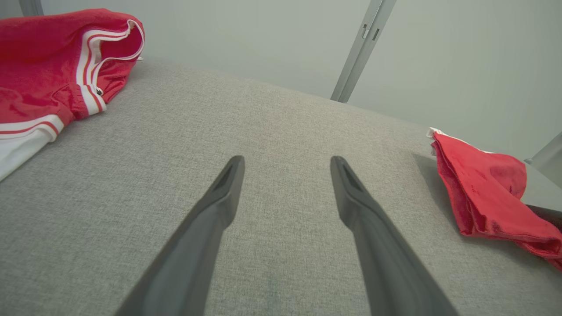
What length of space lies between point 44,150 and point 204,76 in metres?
0.227

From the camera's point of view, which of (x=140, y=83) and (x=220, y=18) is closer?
(x=140, y=83)

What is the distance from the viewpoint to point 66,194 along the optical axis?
0.152 metres

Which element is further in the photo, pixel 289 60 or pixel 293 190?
pixel 289 60

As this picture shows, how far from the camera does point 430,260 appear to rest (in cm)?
18.9

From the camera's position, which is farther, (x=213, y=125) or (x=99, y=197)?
(x=213, y=125)

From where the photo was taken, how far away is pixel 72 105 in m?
0.196

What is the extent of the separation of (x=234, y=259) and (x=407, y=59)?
767 mm

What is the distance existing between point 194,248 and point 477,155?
33.4 cm

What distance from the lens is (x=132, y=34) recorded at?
0.875 feet

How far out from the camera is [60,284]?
117 millimetres

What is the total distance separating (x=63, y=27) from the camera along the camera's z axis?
21.0 centimetres

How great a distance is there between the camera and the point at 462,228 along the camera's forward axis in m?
0.216

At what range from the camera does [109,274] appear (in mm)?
127

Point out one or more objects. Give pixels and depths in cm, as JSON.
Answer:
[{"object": "garment", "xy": [483, 193], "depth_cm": 22.4}]

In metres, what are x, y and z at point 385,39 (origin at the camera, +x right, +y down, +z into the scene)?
(0.311, -0.336, 0.626)

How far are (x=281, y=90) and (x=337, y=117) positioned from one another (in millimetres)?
112

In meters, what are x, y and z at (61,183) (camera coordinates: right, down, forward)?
(-0.169, 0.025, 0.157)
